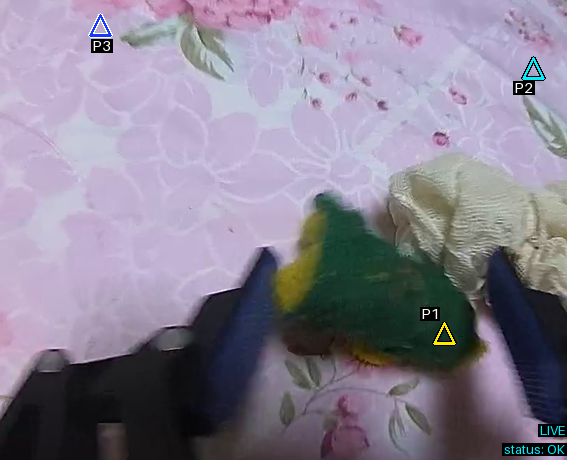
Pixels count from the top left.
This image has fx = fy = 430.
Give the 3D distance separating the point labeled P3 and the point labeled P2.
About 24.3 cm.
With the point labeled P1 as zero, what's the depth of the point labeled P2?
About 10.4 cm.
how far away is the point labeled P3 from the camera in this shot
About 17.3 cm.
